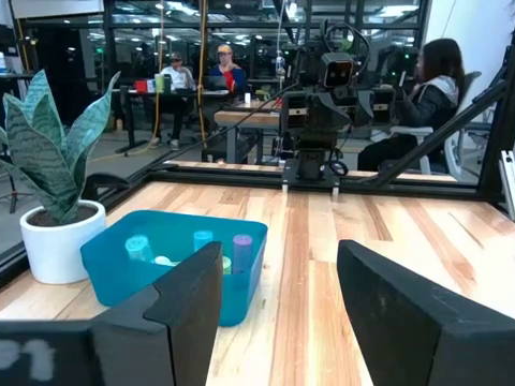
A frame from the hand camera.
The straight-line distance between the gripper tips and the teal basket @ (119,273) is 29.1 centimetres.
In this image, the white plant pot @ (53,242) sits on the gripper's left.
Along the tool axis, the white plant pot sits beyond the tool tip by 25.1 centimetres.
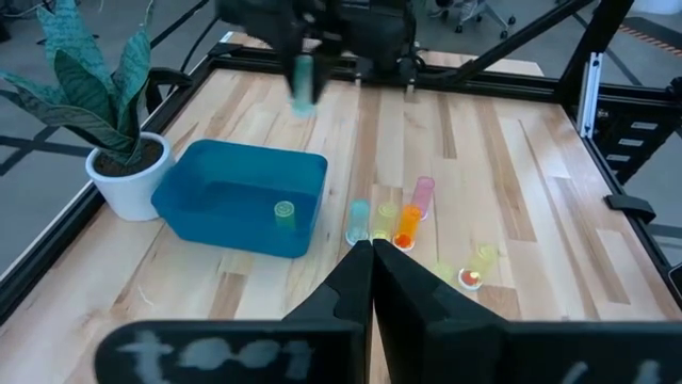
The straight-line distance between the gripper tips and the green plant is 37.9 centimetres.
In this image, the teal basket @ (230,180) sits on the gripper's left.
Along the tool axis, the teal basket sits beyond the tool tip by 37.1 centimetres.
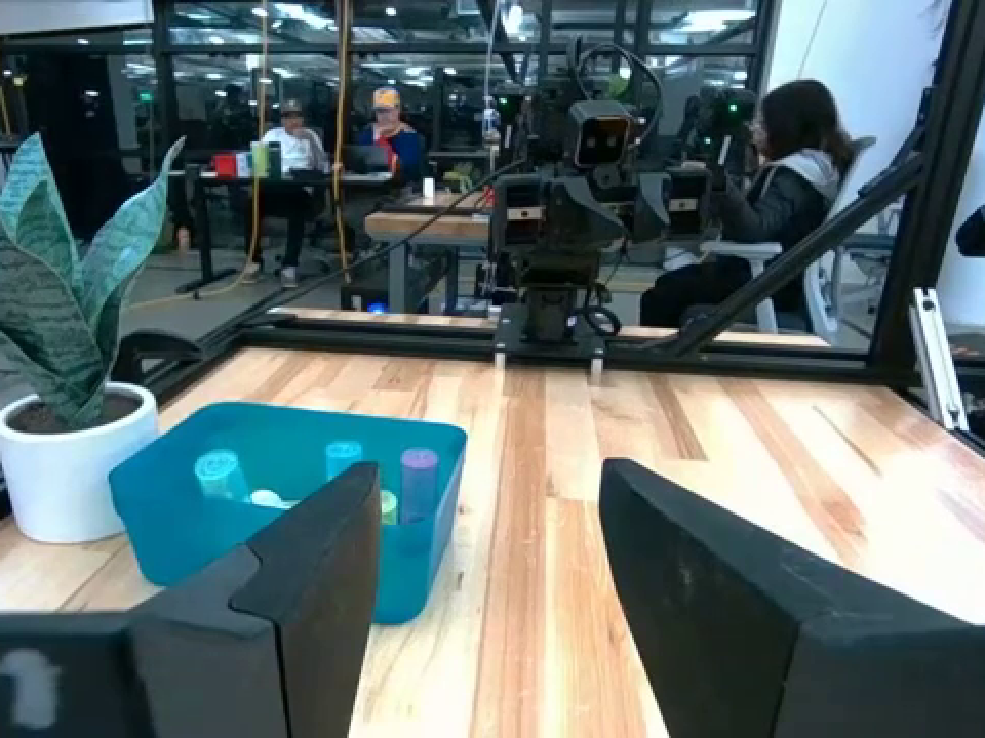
The straight-line distance between the gripper tips and the white plant pot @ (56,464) is 36.7 centimetres.
In this image, the teal basket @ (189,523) sits on the gripper's left.
Along the tool axis, the teal basket sits beyond the tool tip by 20.8 centimetres.
